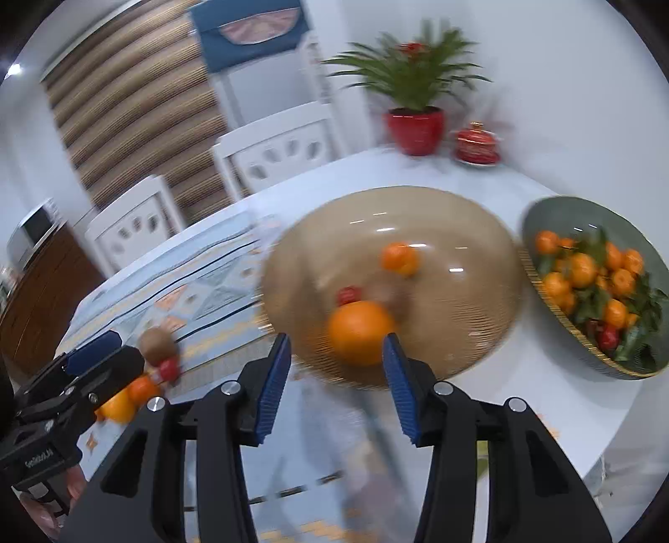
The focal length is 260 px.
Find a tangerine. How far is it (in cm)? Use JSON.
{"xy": [399, 259], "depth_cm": 28.9}
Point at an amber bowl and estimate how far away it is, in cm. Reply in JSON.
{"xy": [460, 217], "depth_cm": 28.6}
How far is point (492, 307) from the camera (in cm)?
22.1
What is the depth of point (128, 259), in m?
0.665
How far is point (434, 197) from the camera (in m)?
0.307
